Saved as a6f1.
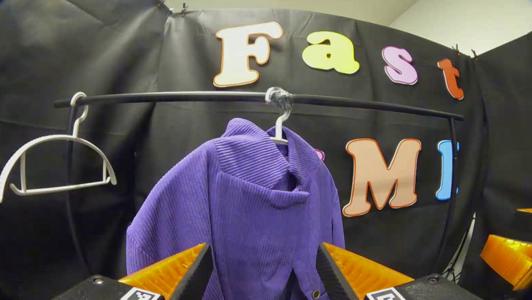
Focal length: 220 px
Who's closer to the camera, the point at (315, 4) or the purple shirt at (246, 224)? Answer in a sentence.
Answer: Depth-wise, of the point at (315, 4) and the purple shirt at (246, 224), the nearer is the purple shirt at (246, 224).
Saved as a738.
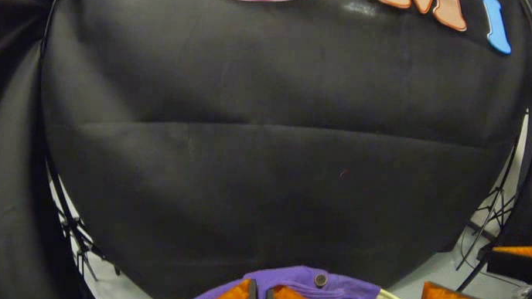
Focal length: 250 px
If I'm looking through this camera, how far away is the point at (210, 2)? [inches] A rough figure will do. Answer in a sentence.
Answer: The depth at the point at (210, 2) is 16 in.
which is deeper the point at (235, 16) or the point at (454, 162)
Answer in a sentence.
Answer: In terms of distance to the camera, between the point at (235, 16) and the point at (454, 162) the larger belongs to the point at (454, 162).
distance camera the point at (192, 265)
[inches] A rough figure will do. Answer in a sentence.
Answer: The point at (192, 265) is at a depth of 21 in.
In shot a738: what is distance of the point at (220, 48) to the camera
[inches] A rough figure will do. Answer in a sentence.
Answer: The point at (220, 48) is at a depth of 17 in.
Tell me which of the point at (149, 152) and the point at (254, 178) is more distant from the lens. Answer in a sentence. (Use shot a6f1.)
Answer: Out of the point at (149, 152) and the point at (254, 178), the one further from the camera is the point at (149, 152).
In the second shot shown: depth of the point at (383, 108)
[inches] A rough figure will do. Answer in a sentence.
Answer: The point at (383, 108) has a depth from the camera of 19 in.
